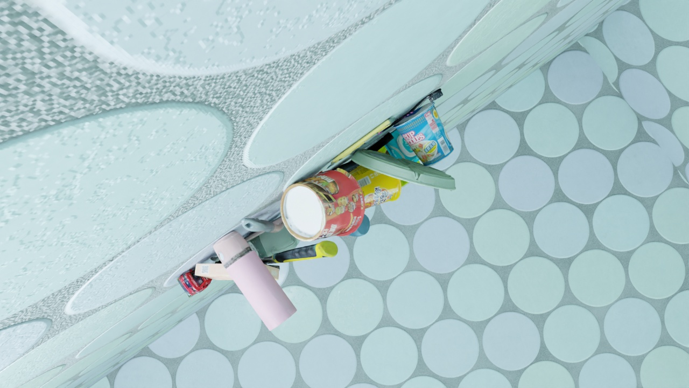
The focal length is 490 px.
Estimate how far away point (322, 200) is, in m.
0.878
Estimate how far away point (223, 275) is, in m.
1.036
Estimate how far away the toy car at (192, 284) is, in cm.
107.9
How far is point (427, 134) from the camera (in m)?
0.973
